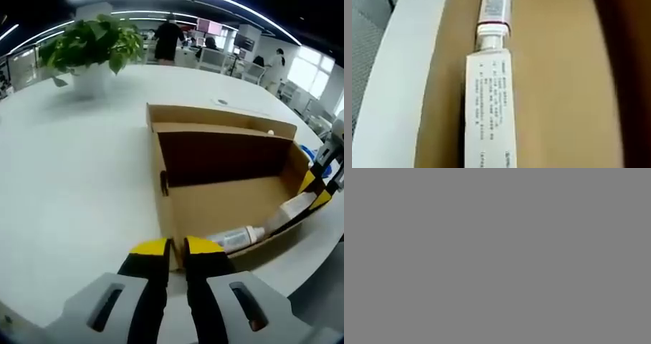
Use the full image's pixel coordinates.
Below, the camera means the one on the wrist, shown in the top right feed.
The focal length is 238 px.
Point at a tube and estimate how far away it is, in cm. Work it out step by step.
Location: (495, 0)
Opposite edges: (481, 8), (510, 10)
Apparent span = √((510 − 481)² + (10 − 8)²) = 29 px
True span ≈ 2.7 cm
Depth = focal length × true span ÷ apparent span = 238 × 2.7 ÷ 29 = 22.2 cm
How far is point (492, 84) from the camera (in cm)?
13.5
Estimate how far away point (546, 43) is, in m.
0.22
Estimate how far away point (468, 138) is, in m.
0.12
